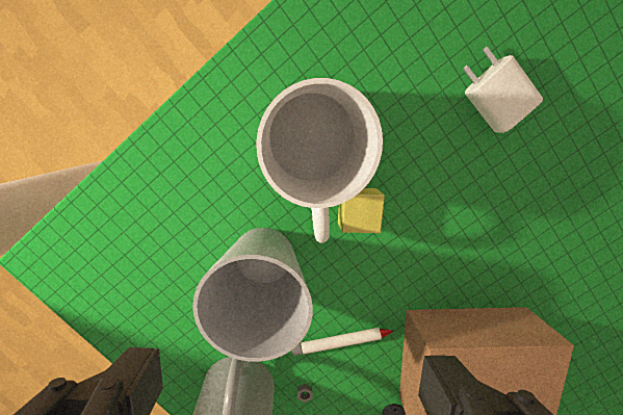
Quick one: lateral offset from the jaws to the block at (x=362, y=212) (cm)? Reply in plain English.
Measured left/right from the fingertips, the block at (x=362, y=212) sits 5.7cm right.

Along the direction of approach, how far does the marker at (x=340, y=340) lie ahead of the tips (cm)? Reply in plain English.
Along where the gripper points, the separation between its tips and the marker at (x=340, y=340) is 21.7cm.

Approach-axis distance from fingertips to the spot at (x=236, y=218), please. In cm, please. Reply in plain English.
Measured along the approach axis, the fingertips are short of the spot at (x=236, y=218) by 22.5cm.

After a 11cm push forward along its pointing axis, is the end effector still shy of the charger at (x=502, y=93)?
yes

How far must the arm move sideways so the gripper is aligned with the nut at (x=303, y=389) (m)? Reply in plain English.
The lateral offset of the nut at (x=303, y=389) from the gripper fingertips is 0.010m right.

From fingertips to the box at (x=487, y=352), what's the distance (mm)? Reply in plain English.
Right now, the box at (x=487, y=352) is 248mm from the gripper tips.

